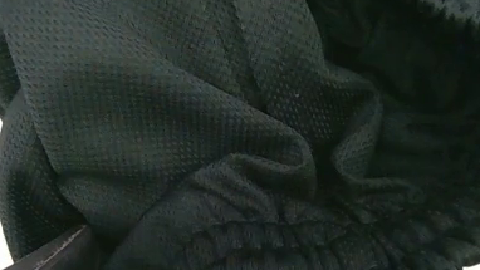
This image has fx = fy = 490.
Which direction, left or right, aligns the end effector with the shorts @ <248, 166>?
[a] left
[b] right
b

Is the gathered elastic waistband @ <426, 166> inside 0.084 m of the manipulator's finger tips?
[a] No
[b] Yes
b

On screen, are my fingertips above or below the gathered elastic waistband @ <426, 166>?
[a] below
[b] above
a

